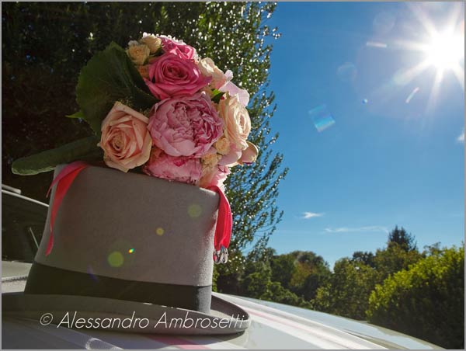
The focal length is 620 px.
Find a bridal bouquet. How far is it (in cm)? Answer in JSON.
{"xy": [157, 114], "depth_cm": 66.6}
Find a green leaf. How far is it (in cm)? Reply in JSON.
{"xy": [110, 85], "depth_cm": 67.2}
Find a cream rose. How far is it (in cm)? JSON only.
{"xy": [125, 138], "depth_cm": 64.7}
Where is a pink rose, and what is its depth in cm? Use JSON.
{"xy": [185, 125], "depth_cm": 66.5}
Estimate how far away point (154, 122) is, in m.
0.66
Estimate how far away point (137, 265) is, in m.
0.64
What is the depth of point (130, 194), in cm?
63.7
